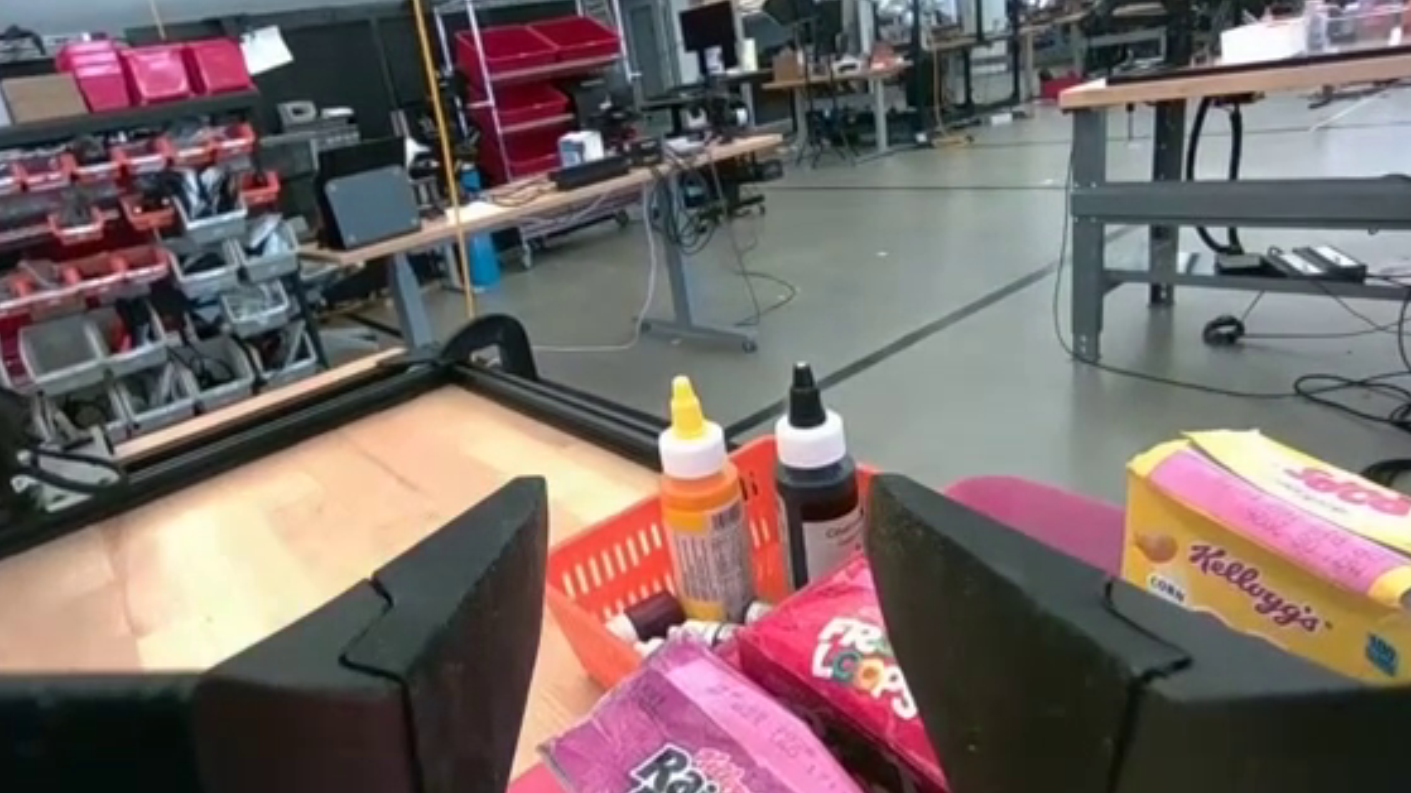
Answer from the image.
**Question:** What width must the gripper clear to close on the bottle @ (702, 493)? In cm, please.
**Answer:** About 3.3 centimeters across.

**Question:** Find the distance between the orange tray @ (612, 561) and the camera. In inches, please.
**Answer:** The depth is 14.4 inches.

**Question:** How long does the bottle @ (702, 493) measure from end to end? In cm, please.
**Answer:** Around 10.8 centimeters long.

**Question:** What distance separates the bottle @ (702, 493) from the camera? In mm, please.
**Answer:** 335 millimeters.

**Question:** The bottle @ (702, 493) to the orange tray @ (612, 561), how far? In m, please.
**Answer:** I get 0.060 meters.

